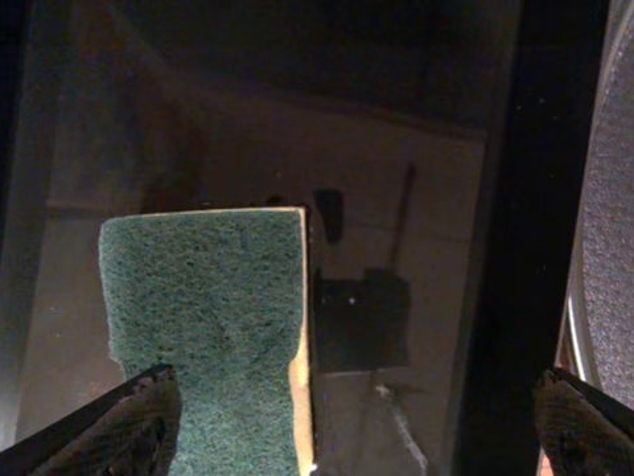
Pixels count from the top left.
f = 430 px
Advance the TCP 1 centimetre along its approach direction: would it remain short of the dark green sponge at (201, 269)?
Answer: yes
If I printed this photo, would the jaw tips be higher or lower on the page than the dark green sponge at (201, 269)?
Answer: lower
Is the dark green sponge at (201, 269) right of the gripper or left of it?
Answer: left
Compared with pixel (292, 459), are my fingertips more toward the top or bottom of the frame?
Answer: top
